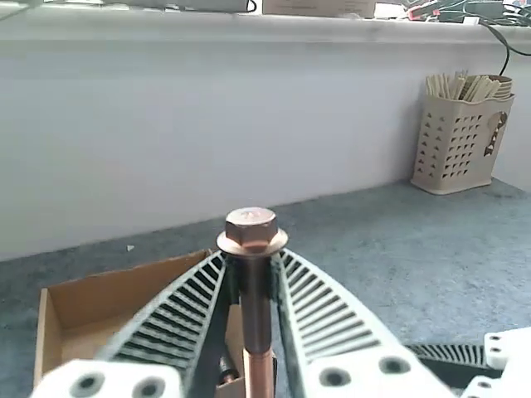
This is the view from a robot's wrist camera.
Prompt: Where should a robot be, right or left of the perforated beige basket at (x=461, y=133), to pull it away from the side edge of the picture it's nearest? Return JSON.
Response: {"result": "left"}

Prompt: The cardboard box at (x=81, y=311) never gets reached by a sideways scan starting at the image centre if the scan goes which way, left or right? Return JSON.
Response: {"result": "right"}

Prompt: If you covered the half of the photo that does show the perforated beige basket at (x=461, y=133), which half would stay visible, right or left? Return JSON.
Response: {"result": "left"}

